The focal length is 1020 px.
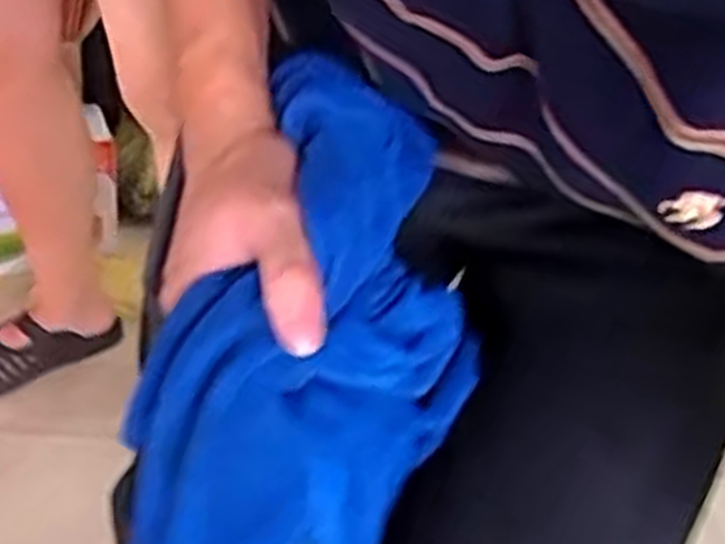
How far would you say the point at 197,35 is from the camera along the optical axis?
459 mm

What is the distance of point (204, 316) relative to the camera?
1.373ft

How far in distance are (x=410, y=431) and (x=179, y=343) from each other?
0.114 meters

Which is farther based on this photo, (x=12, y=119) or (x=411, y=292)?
(x=12, y=119)

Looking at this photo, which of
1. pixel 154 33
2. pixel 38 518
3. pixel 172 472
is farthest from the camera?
pixel 38 518

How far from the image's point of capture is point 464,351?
47.1cm

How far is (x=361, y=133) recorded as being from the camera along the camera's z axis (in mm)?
449

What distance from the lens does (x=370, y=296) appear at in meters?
0.456

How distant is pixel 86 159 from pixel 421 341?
889mm

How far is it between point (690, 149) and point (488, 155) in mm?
200

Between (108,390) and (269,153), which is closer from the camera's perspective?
(269,153)

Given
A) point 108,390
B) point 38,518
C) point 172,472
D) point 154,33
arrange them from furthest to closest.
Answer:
point 108,390 → point 38,518 → point 154,33 → point 172,472

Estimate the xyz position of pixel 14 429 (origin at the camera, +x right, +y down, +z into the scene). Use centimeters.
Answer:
(-42.4, 19.2, 122.6)

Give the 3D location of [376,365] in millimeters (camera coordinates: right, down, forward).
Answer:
(6, 41, 451)

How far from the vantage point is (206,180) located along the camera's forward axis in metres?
0.453

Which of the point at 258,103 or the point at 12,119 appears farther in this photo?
the point at 12,119

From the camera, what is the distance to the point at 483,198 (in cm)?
48.5

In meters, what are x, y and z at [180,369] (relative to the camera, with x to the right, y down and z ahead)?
(-0.073, 0.039, 0.410)

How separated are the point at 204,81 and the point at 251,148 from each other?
0.038m

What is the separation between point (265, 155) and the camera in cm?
45.5

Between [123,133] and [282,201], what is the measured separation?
47.21 inches

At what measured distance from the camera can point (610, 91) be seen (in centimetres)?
27.8

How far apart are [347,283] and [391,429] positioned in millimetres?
76
